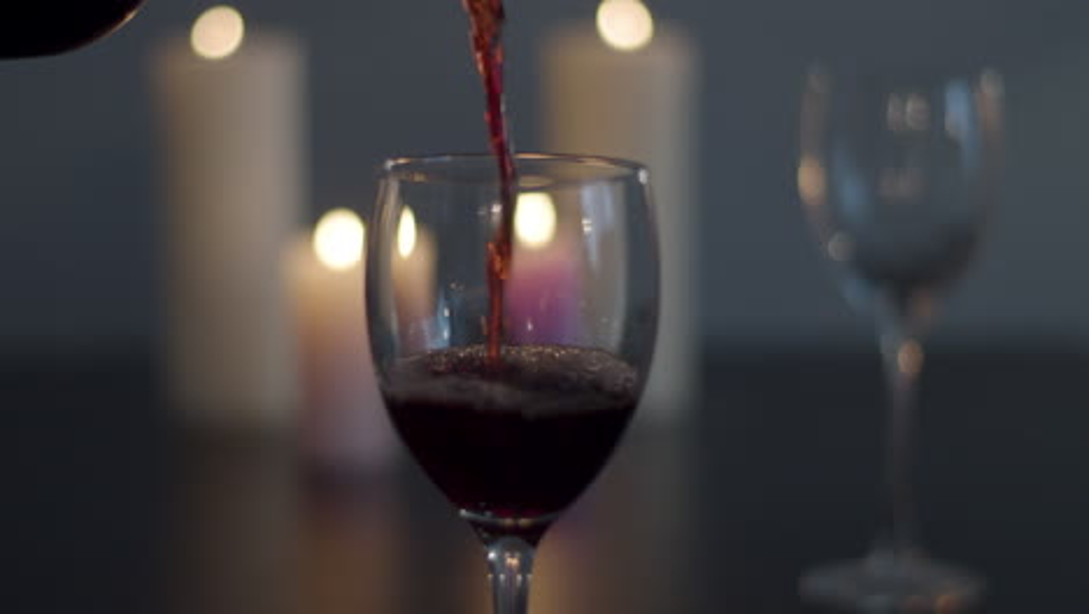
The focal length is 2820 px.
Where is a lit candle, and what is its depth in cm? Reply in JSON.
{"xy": [336, 347], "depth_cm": 109.3}
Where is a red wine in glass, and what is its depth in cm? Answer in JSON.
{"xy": [510, 426], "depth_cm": 75.6}
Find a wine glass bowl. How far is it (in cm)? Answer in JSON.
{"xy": [899, 175], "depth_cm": 99.7}
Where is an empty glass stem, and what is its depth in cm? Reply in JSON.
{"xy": [899, 429], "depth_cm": 103.5}
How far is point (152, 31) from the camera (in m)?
1.435
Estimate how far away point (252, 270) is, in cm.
115.1
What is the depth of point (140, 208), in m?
1.470
